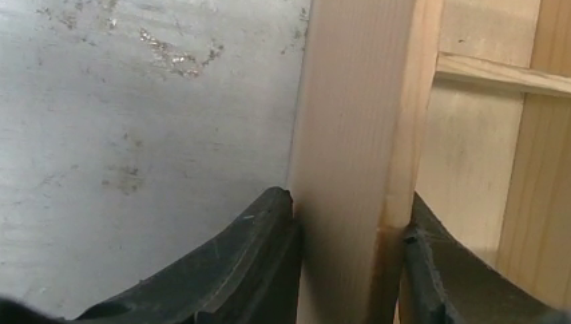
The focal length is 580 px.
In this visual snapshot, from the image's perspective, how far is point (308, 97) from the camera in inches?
5.82

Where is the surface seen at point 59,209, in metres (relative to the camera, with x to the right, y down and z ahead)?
(-0.051, 0.011, 0.142)

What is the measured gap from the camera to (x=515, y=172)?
182mm

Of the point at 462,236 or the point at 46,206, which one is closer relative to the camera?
the point at 46,206

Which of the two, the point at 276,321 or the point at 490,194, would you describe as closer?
the point at 276,321

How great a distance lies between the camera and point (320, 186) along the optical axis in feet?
0.452

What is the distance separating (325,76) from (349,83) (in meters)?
0.013

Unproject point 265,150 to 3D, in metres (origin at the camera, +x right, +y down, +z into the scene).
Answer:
(-0.005, -0.003, 0.156)

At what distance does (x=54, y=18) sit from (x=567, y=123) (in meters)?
0.139

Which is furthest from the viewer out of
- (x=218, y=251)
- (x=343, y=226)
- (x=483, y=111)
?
(x=483, y=111)

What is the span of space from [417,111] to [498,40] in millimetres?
80

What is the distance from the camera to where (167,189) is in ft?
0.491

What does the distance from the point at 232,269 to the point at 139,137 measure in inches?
2.44

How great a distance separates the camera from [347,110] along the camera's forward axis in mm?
128

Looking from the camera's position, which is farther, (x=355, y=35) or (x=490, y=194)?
(x=490, y=194)

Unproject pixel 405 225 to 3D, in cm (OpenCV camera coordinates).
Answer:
(2.4, 1.2, 11.2)

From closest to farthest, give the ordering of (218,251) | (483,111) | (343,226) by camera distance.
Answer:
(218,251), (343,226), (483,111)

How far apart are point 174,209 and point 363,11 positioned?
0.068 m

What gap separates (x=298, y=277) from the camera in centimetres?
13.3

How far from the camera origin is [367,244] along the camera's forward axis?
0.381ft

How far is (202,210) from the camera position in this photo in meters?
0.154

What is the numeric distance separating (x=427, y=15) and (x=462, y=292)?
2.10 inches

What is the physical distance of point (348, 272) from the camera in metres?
0.122
